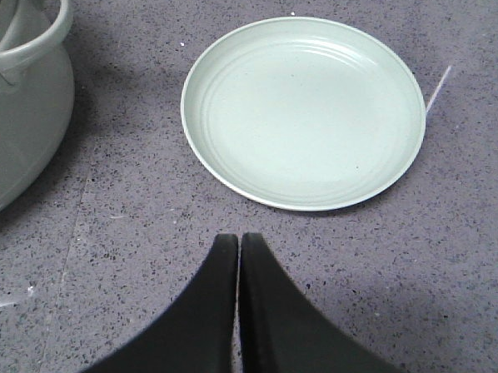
(1) In your own frame, how far and which ways do you need to move to touch the pot at (22,70)? (Unit: centimetres) A rough figure will do.
Solution: left: 13 centimetres / up: 3 centimetres / forward: 16 centimetres
(2) In which lateral direction, left or right, does the white plate sit relative to the gripper?
Solution: right
(3) How much further along its pointing direction must the tool tip go to reach the level of the white plate? (Unit: centimetres) A rough figure will do.
Solution: 25 centimetres
